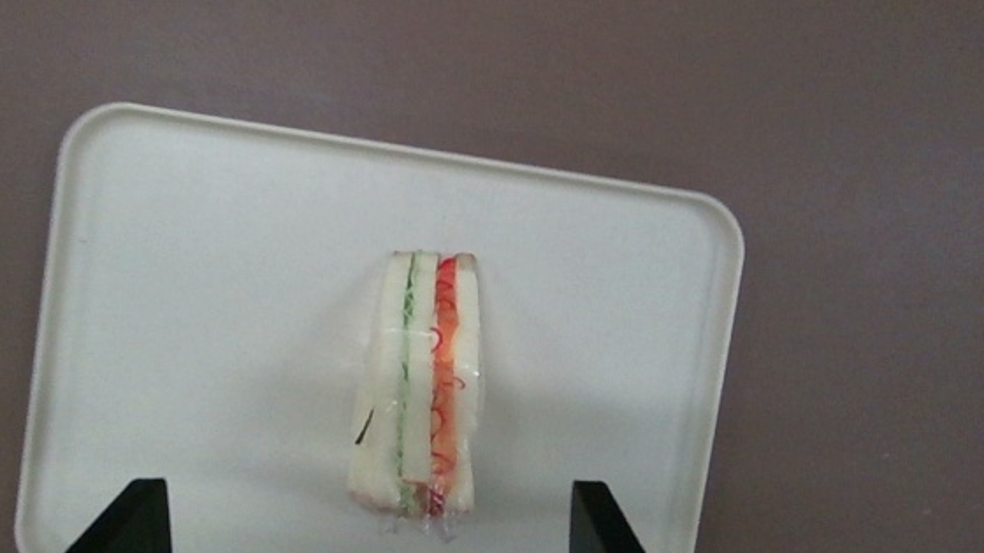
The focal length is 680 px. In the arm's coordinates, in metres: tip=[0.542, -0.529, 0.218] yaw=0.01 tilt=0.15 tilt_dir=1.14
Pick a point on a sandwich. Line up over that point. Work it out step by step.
Sandwich: at (419, 388)
Spot straight below the gripper: (377, 371)
Error right in the picture: about 0.020 m
Error up in the picture: about -0.007 m
Picture right, in the arm's axes = (cos(yaw), sin(yaw)) = (cos(0.01), sin(0.01)) = (1.000, 0.010)
Picture up, in the arm's axes = (-sin(yaw), cos(yaw)) = (-0.010, 1.000)
Move = error right * picture right + error up * picture up = 0.020 * (1.000, 0.010) + (-0.007) * (-0.010, 1.000) = (0.020, -0.007) m
Target = tip + move = (0.542, -0.529) + (0.020, -0.007) = (0.562, -0.536) m
Distance to move = sqrt(0.020^2 + (-0.007)^2) = 0.021 m
Lined up already (within 0.02 m)? 0.021 >= 0.02, so no
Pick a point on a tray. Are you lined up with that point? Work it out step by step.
Tray: at (178, 299)
Spot straight below the gripper: (377, 371)
Error right in the picture: about -0.109 m
Error up in the picture: about 0.032 m
Picture right, in the arm's axes = (cos(yaw), sin(yaw)) = (cos(0.01), sin(0.01)) = (1.000, 0.010)
Picture up, in the arm's axes = (-sin(yaw), cos(yaw)) = (-0.010, 1.000)
Move = error right * picture right + error up * picture up = -0.109 * (1.000, 0.010) + 0.032 * (-0.010, 1.000) = (-0.109, 0.031) m
Target = tip + move = (0.542, -0.529) + (-0.109, 0.031) = (0.433, -0.498) m
Distance to move = sqrt((-0.109)^2 + 0.031^2) = 0.113 m
Lined up (within 0.02 m)? 0.113 >= 0.02, so no
